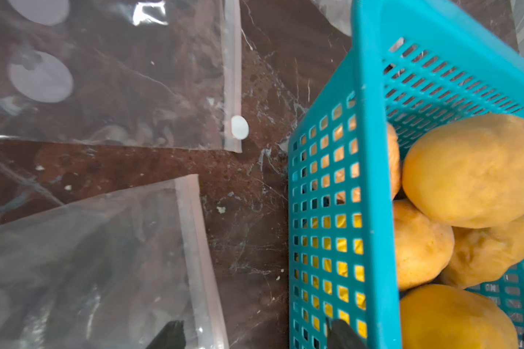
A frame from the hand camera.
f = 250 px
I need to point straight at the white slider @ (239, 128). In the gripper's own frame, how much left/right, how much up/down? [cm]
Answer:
Move 1.1 centimeters left and 4.8 centimeters up.
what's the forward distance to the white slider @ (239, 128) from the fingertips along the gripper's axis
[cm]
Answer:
11.3 centimeters more.
